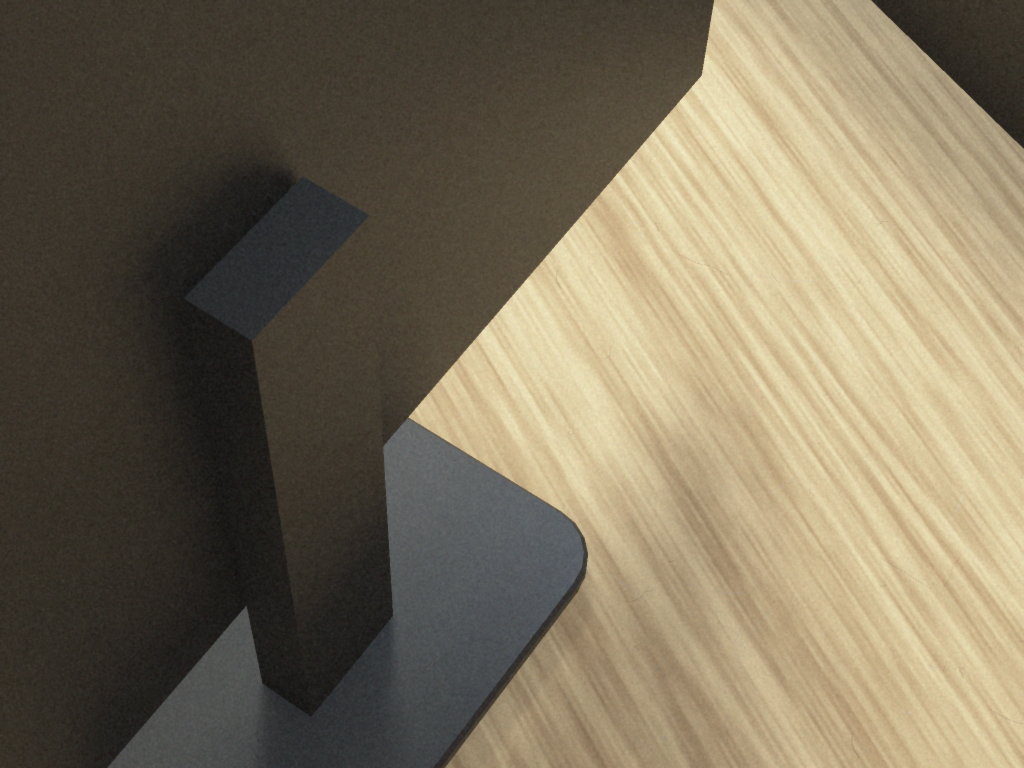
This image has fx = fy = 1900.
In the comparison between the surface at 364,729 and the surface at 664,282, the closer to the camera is the surface at 364,729.
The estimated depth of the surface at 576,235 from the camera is 90.9 cm.
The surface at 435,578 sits 79.7 cm from the camera.
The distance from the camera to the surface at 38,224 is 46.2 cm.
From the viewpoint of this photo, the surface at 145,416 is 56.3 cm away.
